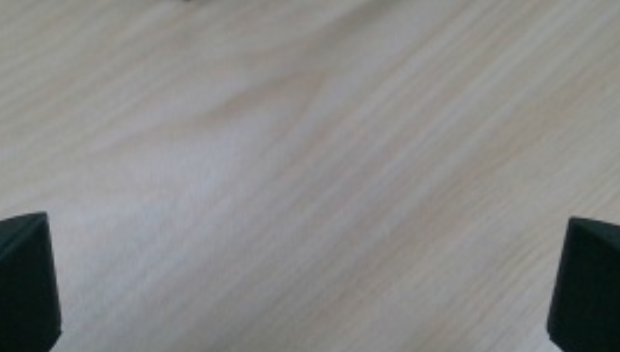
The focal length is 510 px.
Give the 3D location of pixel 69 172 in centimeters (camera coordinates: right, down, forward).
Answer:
(-7.2, -0.1, 14.5)

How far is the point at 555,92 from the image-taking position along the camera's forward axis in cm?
16.9

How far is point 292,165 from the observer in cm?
15.0

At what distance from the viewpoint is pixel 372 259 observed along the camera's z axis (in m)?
0.14

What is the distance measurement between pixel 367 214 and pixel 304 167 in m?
0.02

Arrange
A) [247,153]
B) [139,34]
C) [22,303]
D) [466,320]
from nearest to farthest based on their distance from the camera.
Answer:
[22,303]
[466,320]
[247,153]
[139,34]

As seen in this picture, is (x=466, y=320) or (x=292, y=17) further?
(x=292, y=17)

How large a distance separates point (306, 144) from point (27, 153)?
8.5 centimetres

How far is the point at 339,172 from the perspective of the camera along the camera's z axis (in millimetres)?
150

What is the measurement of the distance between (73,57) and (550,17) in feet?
0.53

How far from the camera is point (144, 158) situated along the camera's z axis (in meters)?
0.15

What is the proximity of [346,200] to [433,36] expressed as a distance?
0.07 meters

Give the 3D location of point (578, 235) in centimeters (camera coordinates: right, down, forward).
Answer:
(3.9, 0.9, 7.8)

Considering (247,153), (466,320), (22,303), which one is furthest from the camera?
(247,153)

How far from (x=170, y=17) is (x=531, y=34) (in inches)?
4.81

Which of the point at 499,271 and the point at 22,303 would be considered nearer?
the point at 22,303

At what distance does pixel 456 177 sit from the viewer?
152 mm

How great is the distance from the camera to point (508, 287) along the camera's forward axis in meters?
0.14

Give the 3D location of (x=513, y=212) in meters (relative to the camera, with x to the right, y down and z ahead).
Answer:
(0.056, 0.010, 0.147)

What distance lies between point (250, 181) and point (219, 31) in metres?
0.06

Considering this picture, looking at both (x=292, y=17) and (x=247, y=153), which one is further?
(x=292, y=17)

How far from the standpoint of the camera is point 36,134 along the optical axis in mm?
151

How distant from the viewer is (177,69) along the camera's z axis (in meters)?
0.17
